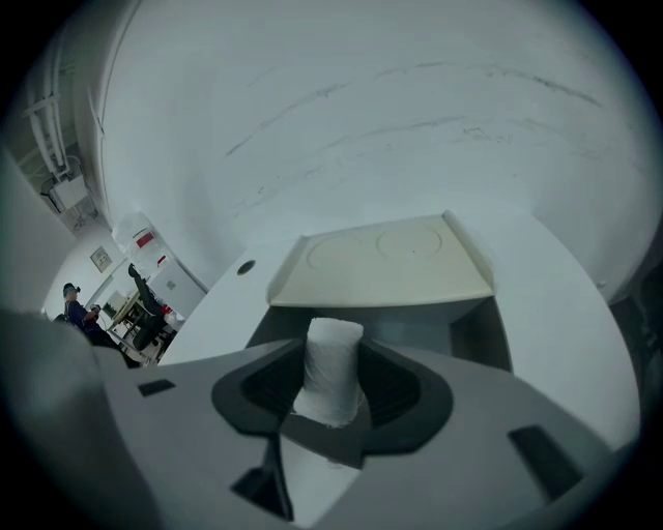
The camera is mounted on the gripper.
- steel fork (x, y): No steel fork in view.
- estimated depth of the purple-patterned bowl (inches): Can't see any purple-patterned bowl.
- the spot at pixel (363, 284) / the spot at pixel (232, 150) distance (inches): 17
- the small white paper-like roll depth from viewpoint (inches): 4
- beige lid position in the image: (404, 267)
